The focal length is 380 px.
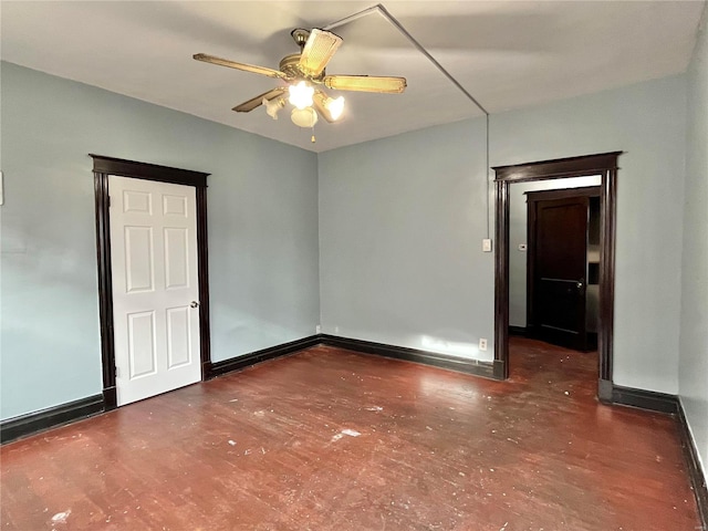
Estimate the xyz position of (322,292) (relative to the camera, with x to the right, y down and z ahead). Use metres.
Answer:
(-0.45, 0.38, 5.32)

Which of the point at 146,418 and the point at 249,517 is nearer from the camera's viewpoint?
the point at 249,517

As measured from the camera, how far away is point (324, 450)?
2539mm

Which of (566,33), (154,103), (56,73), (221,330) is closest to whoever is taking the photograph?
(566,33)

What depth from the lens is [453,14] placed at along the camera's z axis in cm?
217

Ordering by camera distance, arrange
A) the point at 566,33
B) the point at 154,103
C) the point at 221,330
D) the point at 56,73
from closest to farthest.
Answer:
the point at 566,33
the point at 56,73
the point at 154,103
the point at 221,330

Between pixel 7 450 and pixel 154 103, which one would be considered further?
pixel 154 103

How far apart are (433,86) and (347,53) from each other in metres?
0.89

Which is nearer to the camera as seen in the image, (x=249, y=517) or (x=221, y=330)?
(x=249, y=517)

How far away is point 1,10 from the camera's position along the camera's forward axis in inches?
83.0

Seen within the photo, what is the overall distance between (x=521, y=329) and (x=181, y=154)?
522 centimetres

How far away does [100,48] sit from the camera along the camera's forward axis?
8.30 feet

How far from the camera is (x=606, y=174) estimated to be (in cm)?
326

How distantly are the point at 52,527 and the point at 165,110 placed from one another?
328cm

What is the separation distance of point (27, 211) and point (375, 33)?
280 cm

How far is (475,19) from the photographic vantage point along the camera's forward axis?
7.27ft

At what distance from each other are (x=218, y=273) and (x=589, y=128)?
386cm

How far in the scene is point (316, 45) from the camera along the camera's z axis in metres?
1.93

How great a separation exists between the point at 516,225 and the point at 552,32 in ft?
12.7

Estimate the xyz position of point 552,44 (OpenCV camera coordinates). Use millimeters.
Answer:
(1322, -1469, 2506)

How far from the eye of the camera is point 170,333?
3.70 m

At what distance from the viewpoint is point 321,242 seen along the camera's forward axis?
530 centimetres

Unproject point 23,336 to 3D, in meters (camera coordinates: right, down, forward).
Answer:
(-2.43, 0.53, 2.77)
